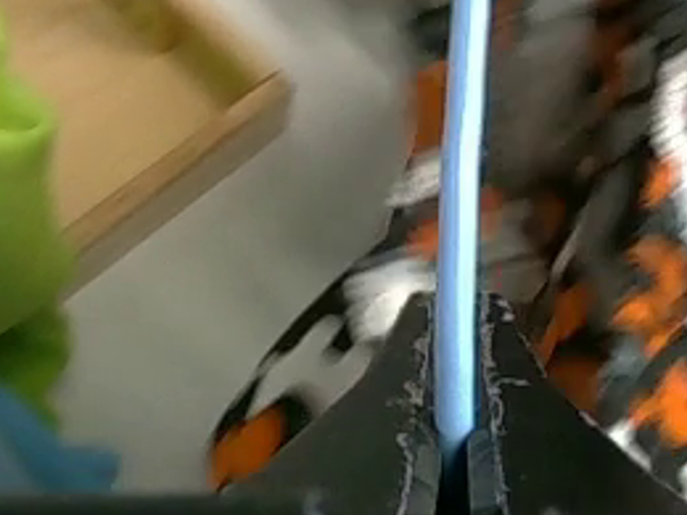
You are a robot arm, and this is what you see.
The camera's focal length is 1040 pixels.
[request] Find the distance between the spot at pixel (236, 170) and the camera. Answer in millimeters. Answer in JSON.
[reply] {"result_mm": 697}
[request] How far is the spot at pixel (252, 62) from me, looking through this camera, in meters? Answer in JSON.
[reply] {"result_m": 0.671}
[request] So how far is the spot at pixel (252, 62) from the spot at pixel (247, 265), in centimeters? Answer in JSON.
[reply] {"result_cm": 13.2}
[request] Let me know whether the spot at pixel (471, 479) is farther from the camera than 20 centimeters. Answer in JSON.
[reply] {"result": false}
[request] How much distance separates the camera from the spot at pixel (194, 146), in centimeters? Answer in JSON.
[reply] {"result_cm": 65.4}
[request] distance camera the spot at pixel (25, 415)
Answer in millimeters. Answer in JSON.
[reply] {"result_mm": 538}
